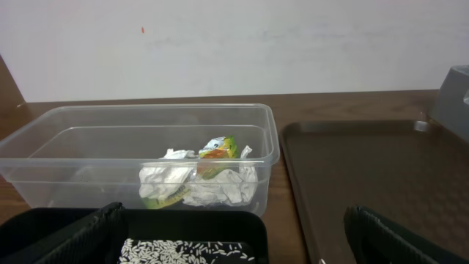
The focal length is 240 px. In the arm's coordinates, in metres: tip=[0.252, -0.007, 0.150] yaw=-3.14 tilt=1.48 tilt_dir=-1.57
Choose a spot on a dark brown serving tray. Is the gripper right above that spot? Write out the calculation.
Dark brown serving tray: at (388, 166)
Where the gripper would land: below the image
Offset right in the image ≈ 0.229 m
Offset up in the image ≈ 0.220 m
Image right, in the arm's axes = (cos(yaw), sin(yaw)) = (cos(-3.14), sin(-3.14)) = (-1.000, -0.002)
Image up, in the arm's axes = (-sin(yaw), cos(yaw)) = (0.002, -1.000)
Move = offset right × image right + offset up × image up = 0.229 × (-1.000, -0.002) + 0.220 × (0.002, -1.000) = (-0.229, -0.220) m
Target = tip + move = (0.252, -0.007) + (-0.229, -0.220) = (0.023, -0.227) m
Length of the move = √((-0.229)² + (-0.220)²) = 0.318 m
Lined up (within 0.02 m)? 0.318 ≥ 0.02, so no
